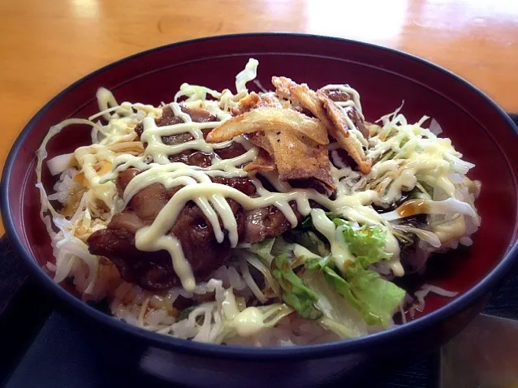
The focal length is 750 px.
Input: Length of the straight line joining the green lettuce at (361, 290) and the crispy fried strip at (269, 125)? (Unit: metres) Digits only.
Output: 0.069
